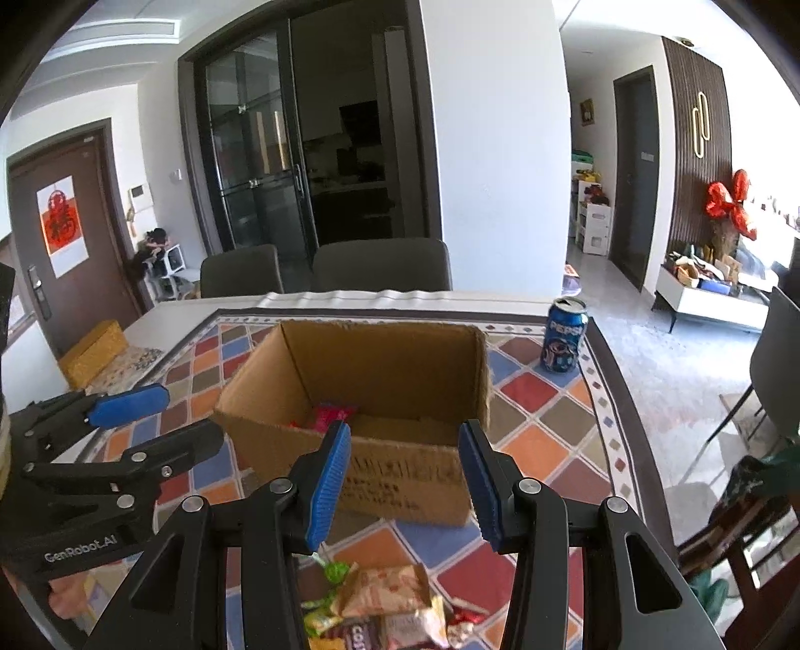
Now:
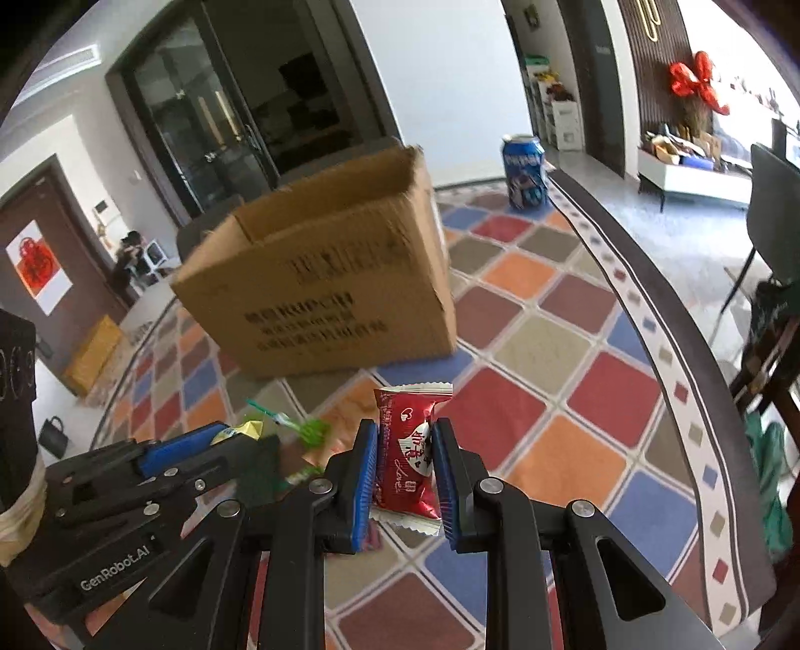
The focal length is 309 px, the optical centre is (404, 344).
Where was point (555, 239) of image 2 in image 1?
[574, 414]
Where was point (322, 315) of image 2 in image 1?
[365, 488]
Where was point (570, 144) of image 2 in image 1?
[595, 248]
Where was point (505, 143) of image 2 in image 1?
[554, 306]
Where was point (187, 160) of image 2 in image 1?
[230, 176]
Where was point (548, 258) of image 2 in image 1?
[563, 438]
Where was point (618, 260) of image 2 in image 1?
[623, 448]
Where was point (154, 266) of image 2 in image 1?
[171, 271]
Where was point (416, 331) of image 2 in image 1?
[442, 513]
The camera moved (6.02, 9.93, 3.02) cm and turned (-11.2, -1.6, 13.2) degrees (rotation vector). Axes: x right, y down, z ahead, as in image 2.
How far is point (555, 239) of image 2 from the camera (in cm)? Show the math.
Same point in image 1: (574, 414)
Lens distortion: too large to triangulate
Depth by eye ≈ 33.7 cm
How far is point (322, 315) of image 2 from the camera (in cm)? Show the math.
Same point in image 1: (365, 488)
Lens distortion: too large to triangulate
Depth by eye ≈ 23.1 cm
